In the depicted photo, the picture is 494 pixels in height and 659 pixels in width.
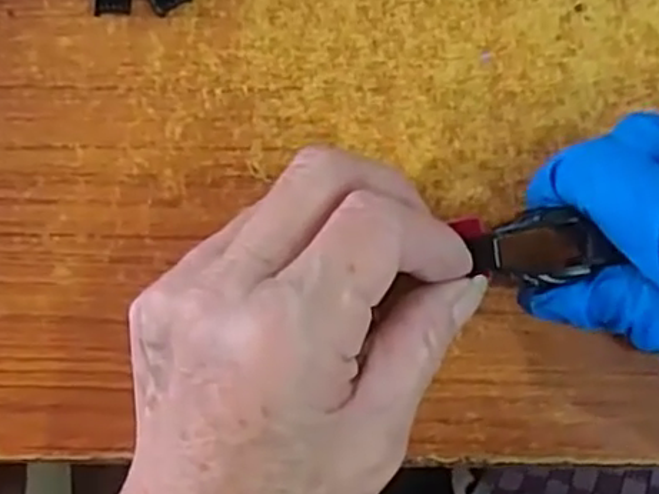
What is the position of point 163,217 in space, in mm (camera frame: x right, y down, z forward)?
(-53, -10, 265)

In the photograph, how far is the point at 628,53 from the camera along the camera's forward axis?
0.858ft

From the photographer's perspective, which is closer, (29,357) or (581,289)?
(581,289)

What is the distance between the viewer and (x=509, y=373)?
258 mm

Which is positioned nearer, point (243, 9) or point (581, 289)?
point (581, 289)

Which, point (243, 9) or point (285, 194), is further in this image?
point (243, 9)

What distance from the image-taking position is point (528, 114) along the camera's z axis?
262 mm

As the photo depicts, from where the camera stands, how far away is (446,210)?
0.858ft

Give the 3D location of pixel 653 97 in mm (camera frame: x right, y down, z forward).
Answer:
(105, -48, 260)

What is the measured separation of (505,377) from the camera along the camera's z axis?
0.846ft

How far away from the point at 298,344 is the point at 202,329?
26 mm

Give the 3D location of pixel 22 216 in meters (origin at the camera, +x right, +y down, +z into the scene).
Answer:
(-0.098, -0.010, 0.265)

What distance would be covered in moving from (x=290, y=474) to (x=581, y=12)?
17.2cm

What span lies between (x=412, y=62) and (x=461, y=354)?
9.5 centimetres

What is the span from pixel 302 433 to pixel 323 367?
18 millimetres

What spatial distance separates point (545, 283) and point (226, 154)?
0.355 ft

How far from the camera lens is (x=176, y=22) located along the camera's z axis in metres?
0.27

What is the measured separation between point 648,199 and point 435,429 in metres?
0.10

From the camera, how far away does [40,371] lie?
265mm

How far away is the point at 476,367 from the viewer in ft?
0.85

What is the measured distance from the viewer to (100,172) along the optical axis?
26.5 centimetres
